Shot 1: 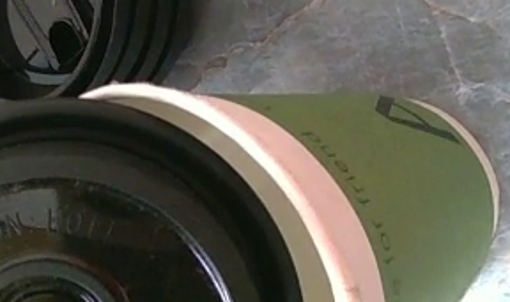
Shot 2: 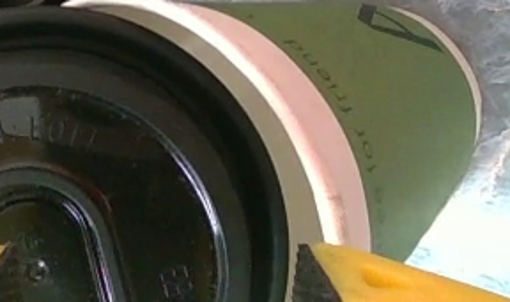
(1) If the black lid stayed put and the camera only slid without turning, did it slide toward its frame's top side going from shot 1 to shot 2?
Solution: No.
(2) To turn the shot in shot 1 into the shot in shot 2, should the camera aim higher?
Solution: No.
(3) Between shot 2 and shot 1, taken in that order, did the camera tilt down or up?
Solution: Up.
